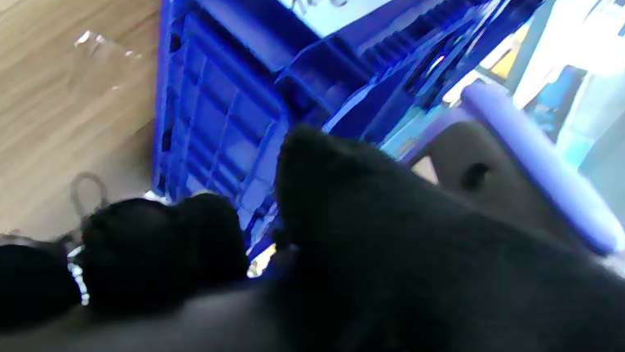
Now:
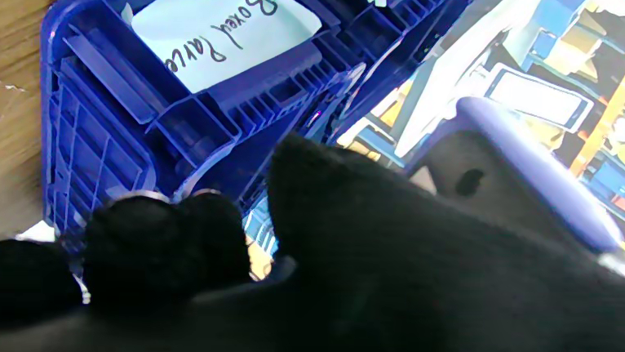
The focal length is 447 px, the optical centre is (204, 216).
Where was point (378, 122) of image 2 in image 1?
[490, 74]
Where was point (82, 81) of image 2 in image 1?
[208, 35]
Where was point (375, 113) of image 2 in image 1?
[486, 65]
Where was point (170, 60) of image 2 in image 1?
[291, 7]
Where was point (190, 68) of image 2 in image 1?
[312, 14]
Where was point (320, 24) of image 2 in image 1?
out of view
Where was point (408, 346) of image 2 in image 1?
on the gripper
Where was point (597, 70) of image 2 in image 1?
out of view
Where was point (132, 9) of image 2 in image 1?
out of view
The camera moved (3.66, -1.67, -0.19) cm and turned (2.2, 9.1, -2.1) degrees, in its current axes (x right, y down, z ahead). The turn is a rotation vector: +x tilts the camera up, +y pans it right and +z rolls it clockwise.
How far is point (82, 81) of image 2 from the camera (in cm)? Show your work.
In image 1: (208, 35)
Lens distortion: small
Corrected for the turn = (208, 35) rotated by (-2.2, -9.1, 2.1) degrees = (143, 52)
Parallax in x = 143 - 82 = 61 px
Pixels from centre = 143 - 204 = -61 px
Depth = (focal length * move right - pixels from centre * move ahead) / parallax = (447 * 3.66 - (-61) * (-0.19)) / 61 = (1636.02 - 11.59) / 61 = 1624.43 / 61 = 26.6 cm
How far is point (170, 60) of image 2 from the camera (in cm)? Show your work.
In image 1: (291, 7)
Lens distortion: small
Corrected for the turn = (291, 7) rotated by (-2.2, -9.1, 2.1) degrees = (225, 33)
Parallax in x = 225 - 170 = 55 px
Pixels from centre = 225 - 204 = 21 px
Depth = (focal length * move right - pixels from centre * move ahead) / parallax = (447 * 3.66 - 21 * (-0.19)) / 55 = (1636.02 - (-3.99)) / 55 = 1640.01 / 55 = 29.8 cm
